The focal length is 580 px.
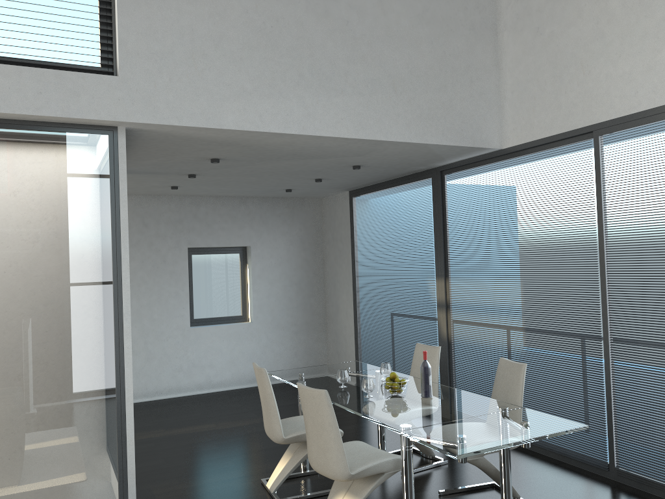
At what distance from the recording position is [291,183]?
7039 millimetres

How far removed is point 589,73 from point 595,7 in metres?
0.49

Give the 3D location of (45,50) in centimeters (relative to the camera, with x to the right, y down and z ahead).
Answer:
(-188, -131, 378)

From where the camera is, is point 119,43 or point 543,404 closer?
point 119,43

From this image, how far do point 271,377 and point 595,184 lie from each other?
540 cm

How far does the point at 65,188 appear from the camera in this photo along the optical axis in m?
3.79

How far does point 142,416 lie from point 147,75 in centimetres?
435

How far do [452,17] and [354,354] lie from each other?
4562 millimetres

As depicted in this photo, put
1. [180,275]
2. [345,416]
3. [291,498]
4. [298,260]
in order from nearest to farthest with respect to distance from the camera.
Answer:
[291,498] → [345,416] → [180,275] → [298,260]

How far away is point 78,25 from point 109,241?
1.46 meters

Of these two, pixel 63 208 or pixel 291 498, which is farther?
pixel 291 498

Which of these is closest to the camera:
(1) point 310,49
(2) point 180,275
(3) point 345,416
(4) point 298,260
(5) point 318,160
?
(1) point 310,49

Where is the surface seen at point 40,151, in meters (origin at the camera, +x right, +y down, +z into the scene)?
(-1.89, -0.63, 3.73)

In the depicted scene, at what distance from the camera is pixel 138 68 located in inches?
153

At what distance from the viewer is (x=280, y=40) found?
171 inches

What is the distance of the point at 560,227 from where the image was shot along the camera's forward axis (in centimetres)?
476

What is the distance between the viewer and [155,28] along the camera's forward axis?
3.94 metres

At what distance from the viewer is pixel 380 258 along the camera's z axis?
287 inches

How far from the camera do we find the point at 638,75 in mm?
4087

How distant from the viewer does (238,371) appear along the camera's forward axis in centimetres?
811

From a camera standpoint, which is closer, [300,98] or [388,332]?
[300,98]

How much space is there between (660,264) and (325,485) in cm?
292

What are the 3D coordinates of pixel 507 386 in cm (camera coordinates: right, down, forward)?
(124, 98, 409)
